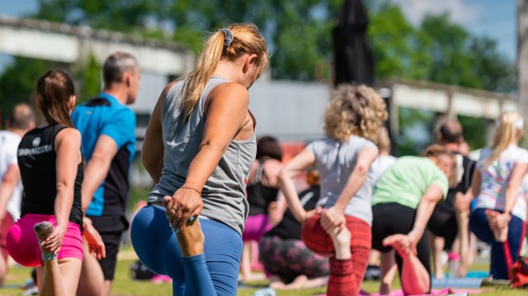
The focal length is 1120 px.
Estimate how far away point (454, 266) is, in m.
14.750
